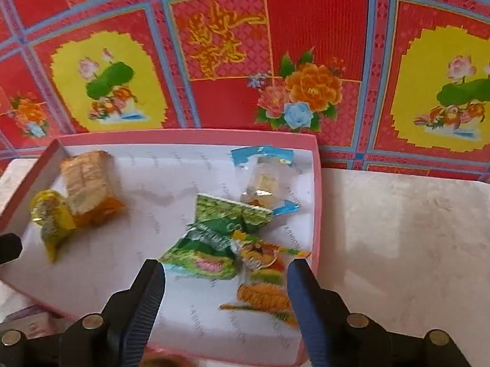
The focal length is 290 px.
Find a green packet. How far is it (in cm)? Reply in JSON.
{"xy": [204, 252], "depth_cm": 17.5}
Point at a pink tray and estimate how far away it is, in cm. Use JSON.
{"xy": [160, 169], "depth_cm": 26.7}
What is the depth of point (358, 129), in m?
0.211
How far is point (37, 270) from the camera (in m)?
0.212
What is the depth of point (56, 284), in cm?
20.2
